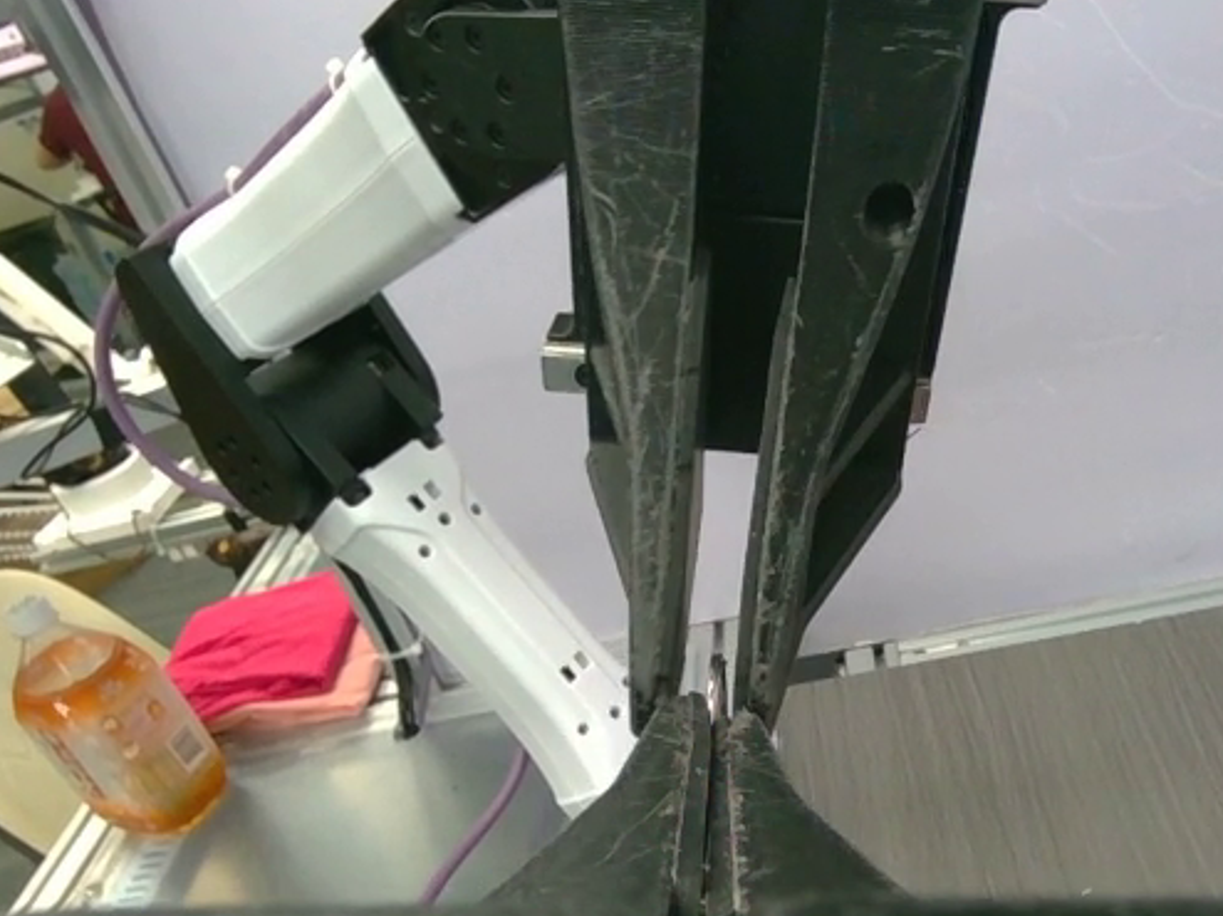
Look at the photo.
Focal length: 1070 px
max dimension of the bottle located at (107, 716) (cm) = 20.5
